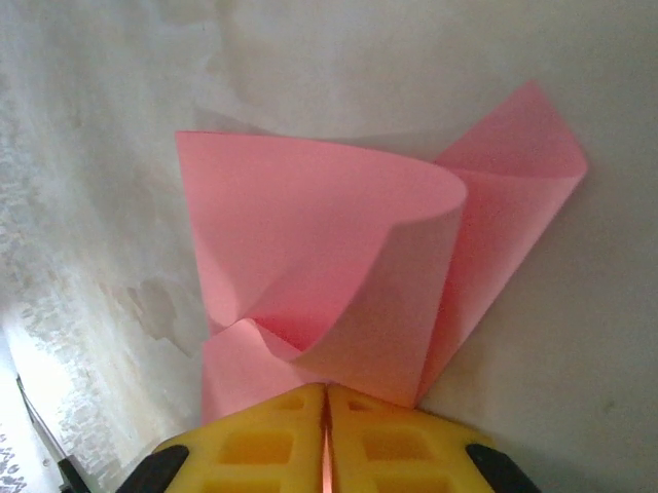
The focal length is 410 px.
How far back from the lens is the surface at column 588, row 201, in inches? No need to be exact. Write numbers in words.
Answer:
Two inches.
How far back from the lens is the surface at column 81, row 221, in inches? No need to be exact. Write numbers in words.
Answer:
Seven inches.
How far back from the lens is the surface at column 104, row 267, in inches? No need to be exact. Write numbers in words.
Answer:
Seven inches.
How far back from the lens is the surface at column 199, row 421, in inches? No need to be exact. Write numbers in words.
Answer:
Six inches.
